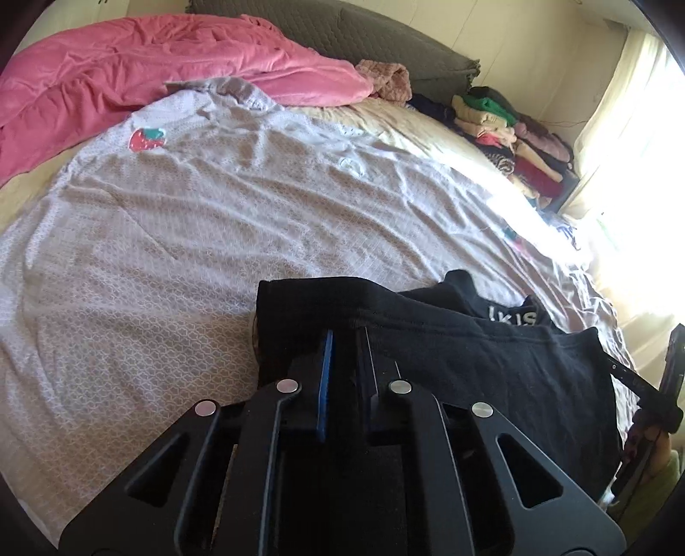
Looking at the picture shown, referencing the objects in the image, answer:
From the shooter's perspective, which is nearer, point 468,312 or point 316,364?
point 316,364

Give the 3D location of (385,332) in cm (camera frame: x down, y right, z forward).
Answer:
(3.3, 2.4, 14.1)

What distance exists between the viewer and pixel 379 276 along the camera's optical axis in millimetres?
202

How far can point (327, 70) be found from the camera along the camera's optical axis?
61.1 centimetres

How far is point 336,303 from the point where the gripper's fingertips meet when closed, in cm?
2.0

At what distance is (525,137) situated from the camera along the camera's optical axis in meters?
1.28

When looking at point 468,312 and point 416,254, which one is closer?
point 468,312

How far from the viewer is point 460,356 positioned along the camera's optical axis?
0.15 metres

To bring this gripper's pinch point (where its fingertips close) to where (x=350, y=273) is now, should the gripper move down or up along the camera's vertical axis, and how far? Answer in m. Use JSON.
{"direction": "up", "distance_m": 0.034}

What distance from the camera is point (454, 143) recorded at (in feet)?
3.33

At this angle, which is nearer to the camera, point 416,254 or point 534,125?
point 416,254

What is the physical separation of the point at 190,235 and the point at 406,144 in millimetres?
605

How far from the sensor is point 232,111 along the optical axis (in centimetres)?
35.6

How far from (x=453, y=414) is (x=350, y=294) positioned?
80 mm

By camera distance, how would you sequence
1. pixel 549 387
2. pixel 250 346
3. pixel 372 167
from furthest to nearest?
pixel 372 167 > pixel 549 387 > pixel 250 346

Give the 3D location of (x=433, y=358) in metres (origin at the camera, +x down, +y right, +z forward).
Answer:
(0.051, 0.055, 0.146)

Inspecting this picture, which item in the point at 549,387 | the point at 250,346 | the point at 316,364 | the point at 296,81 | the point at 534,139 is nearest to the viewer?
the point at 316,364

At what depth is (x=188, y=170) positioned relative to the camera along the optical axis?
8.14 inches

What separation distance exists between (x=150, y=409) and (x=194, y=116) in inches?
16.43

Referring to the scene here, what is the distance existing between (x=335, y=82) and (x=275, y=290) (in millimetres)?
756

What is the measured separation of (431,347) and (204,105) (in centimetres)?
48.1

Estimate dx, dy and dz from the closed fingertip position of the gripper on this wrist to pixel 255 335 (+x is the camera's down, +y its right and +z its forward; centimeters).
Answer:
(-0.1, -4.6, 0.2)

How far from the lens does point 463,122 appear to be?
1421 millimetres

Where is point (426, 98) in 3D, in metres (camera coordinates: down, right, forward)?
(-1.191, 0.574, 1.442)

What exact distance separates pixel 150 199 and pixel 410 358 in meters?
0.23

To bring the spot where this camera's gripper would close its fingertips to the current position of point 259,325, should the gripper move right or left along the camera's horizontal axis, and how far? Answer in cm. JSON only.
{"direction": "left", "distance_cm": 4.0}

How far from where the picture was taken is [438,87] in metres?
1.44
